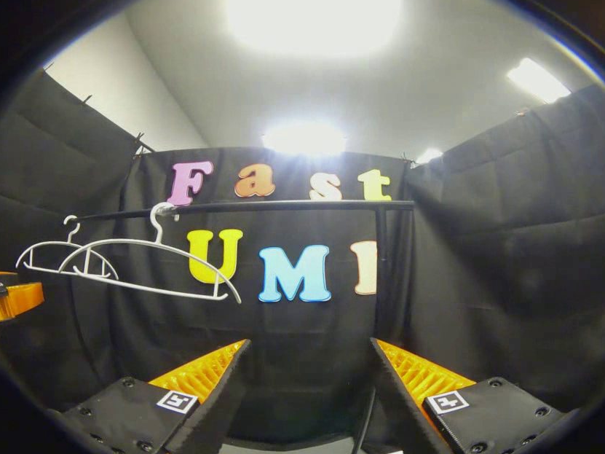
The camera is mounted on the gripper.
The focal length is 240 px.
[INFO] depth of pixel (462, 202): 29.9 inches
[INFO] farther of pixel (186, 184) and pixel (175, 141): pixel (175, 141)
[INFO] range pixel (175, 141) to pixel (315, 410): 126.4 inches
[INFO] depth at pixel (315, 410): 31.7 inches
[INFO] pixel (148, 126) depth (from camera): 73.8 inches
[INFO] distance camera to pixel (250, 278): 41.3 inches
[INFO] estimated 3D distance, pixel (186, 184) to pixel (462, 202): 55.1 inches
